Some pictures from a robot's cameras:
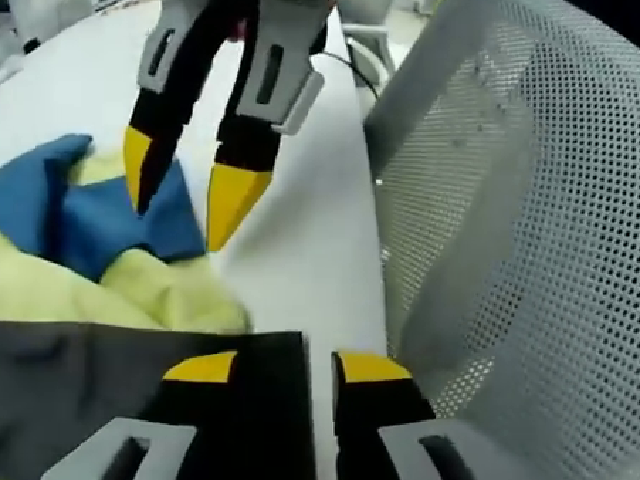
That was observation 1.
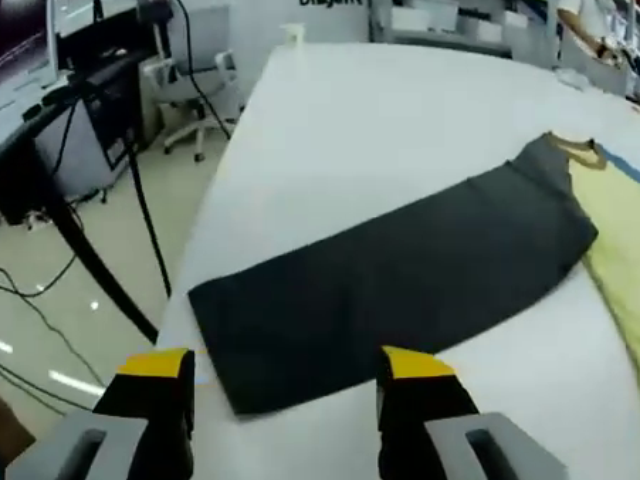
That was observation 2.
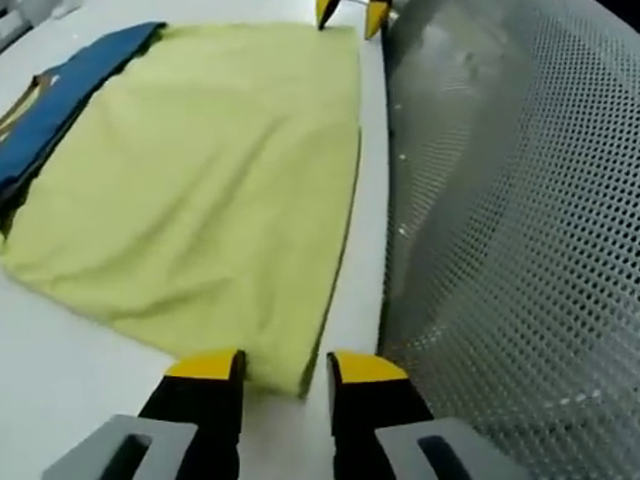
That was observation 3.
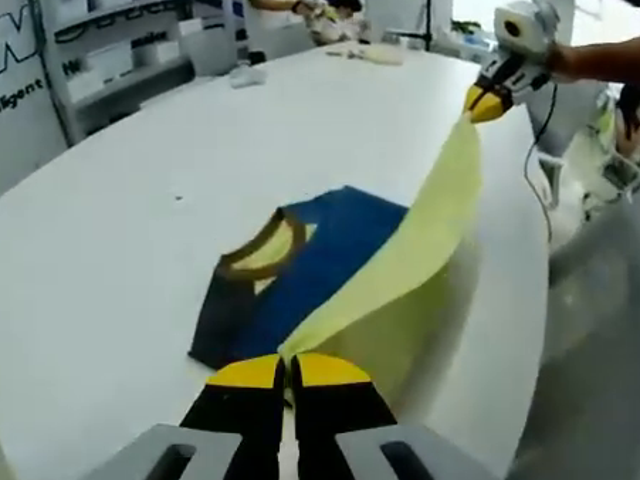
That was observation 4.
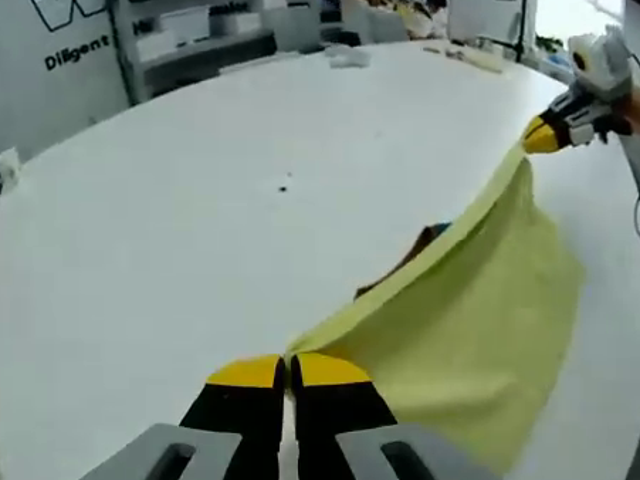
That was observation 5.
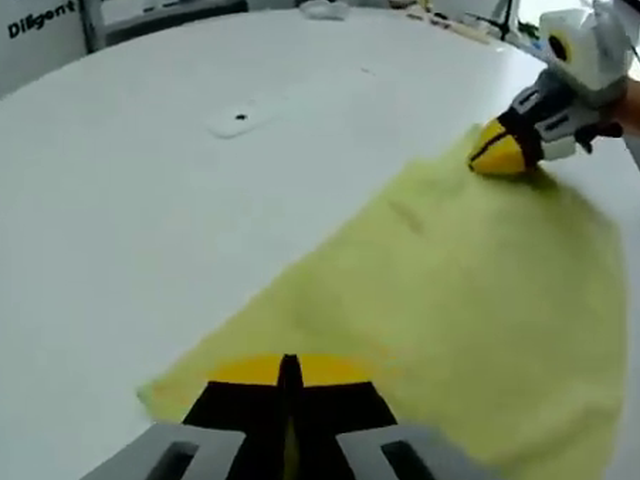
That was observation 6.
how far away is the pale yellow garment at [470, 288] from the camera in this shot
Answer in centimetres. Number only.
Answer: 15.4
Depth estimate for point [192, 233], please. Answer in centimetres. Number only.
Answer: 16.5
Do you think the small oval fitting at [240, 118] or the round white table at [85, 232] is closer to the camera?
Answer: round white table
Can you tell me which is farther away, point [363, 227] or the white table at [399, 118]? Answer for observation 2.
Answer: white table at [399, 118]
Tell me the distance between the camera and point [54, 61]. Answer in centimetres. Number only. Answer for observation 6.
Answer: 117.4
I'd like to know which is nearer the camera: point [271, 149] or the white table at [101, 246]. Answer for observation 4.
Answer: white table at [101, 246]
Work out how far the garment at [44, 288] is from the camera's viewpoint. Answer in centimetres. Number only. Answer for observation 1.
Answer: 10.5
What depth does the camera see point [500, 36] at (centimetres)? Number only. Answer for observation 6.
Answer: 142.5
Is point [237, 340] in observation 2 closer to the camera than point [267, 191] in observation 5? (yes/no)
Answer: Yes.
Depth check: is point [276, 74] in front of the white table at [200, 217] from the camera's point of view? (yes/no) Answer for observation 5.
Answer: No.
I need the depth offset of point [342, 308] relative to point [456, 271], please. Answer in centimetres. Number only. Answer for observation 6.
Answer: -2.2
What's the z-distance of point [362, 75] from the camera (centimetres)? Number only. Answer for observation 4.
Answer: 103.8
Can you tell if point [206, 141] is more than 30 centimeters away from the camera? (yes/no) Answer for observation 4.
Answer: Yes.
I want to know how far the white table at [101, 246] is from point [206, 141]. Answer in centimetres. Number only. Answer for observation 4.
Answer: 35.3
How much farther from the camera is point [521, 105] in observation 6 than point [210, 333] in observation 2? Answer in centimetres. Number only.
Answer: 5.2
